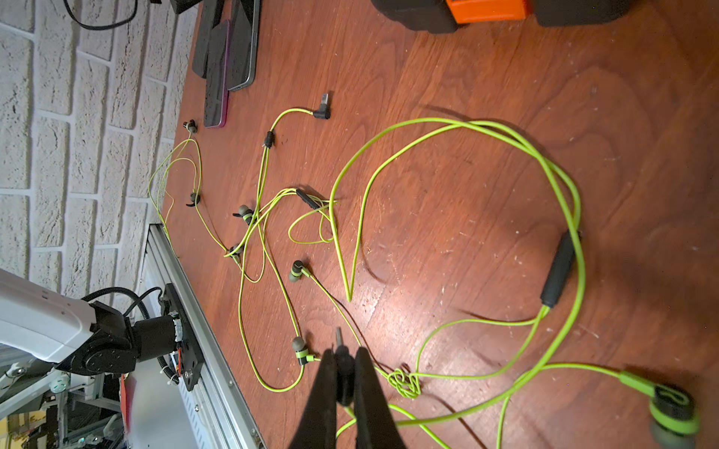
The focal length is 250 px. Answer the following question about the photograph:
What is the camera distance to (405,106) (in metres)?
0.184

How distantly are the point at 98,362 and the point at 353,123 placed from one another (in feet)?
1.486

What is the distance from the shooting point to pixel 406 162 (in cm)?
18.2

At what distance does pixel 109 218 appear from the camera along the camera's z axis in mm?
561

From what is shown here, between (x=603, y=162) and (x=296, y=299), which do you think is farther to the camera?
(x=296, y=299)

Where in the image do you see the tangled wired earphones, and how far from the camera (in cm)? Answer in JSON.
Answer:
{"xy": [559, 268], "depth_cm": 12.3}

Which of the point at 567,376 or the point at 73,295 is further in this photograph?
the point at 73,295

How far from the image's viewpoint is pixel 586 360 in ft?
0.390

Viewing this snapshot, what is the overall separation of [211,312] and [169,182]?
11.90 inches

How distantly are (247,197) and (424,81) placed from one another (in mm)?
245

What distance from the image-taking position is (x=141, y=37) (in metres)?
0.487

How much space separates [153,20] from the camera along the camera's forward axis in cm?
48.8

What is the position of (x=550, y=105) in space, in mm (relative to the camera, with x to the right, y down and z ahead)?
(105, -55, 130)

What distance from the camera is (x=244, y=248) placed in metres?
0.314

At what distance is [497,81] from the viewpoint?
0.146m

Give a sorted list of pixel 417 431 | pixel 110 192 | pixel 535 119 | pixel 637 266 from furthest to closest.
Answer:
pixel 110 192
pixel 417 431
pixel 535 119
pixel 637 266

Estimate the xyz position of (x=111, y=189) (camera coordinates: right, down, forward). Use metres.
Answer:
(-0.508, -0.062, 0.544)

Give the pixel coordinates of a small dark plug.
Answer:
(339, 337)

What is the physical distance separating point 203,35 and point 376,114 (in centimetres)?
40.5
